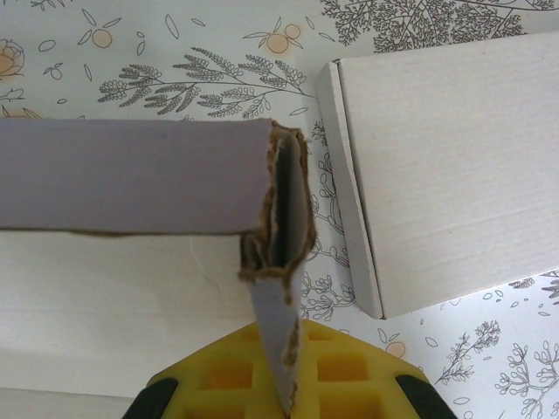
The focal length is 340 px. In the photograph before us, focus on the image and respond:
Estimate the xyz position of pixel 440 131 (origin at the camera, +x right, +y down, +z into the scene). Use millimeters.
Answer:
(79, -39, 170)

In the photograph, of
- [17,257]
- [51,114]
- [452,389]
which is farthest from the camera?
[452,389]

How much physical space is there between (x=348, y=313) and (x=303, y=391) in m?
0.145

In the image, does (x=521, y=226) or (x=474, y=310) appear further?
(x=474, y=310)

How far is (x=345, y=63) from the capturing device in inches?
6.33

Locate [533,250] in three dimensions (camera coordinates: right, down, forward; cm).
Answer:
(13.6, 2.3, 18.3)

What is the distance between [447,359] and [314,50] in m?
0.203

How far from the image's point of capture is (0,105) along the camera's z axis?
0.163 metres

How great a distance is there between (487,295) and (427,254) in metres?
0.079

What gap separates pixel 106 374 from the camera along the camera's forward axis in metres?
0.122

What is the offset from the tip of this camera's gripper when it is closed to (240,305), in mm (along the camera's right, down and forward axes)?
(-16, -1, 30)

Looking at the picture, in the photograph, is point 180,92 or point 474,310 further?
point 474,310

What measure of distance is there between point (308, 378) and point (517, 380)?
0.229 meters

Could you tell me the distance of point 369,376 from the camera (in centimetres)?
6.4

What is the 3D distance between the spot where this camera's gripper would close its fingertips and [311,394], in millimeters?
35

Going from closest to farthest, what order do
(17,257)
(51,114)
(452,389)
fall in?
(17,257)
(51,114)
(452,389)

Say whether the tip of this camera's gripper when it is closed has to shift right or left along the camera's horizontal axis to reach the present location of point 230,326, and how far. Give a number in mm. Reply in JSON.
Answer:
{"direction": "left", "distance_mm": 20}

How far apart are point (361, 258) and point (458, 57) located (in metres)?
0.114

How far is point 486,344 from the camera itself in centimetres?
21.6

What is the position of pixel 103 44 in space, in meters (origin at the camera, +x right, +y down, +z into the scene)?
(-0.090, -0.083, 0.170)

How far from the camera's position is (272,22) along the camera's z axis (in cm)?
18.5

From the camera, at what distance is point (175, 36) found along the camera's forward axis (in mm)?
176

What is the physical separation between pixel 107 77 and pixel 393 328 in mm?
211

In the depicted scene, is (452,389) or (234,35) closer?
(234,35)

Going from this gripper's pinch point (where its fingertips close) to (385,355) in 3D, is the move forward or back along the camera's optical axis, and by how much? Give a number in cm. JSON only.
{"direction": "back", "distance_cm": 2.2}

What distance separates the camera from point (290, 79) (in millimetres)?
188

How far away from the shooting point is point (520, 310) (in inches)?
8.67
